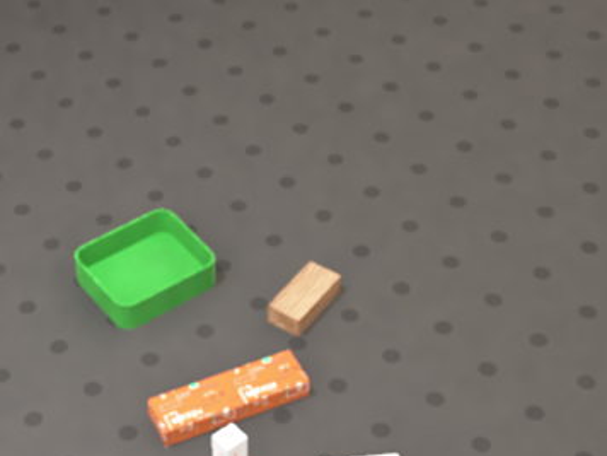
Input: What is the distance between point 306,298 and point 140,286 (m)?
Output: 0.125 metres
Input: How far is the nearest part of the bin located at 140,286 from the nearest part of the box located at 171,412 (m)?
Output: 0.078 metres
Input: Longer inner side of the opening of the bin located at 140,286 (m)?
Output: 0.082 metres
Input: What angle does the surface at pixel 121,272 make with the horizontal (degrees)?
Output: 0 deg
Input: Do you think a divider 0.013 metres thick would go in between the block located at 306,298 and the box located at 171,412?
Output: yes
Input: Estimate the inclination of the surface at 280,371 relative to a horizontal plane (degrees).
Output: 0 deg
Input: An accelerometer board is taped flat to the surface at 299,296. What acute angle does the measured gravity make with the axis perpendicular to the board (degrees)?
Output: 0 deg
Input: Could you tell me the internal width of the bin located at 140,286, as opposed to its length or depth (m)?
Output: 0.070 metres
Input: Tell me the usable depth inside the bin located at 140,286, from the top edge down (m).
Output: 0.023 metres
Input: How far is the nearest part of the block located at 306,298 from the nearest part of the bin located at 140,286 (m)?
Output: 0.053 metres
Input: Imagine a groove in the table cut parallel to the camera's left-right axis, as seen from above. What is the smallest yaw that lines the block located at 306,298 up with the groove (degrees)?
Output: 56 deg
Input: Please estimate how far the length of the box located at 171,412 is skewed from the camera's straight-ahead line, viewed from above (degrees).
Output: 63 deg
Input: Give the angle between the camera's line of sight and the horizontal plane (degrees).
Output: 44 deg
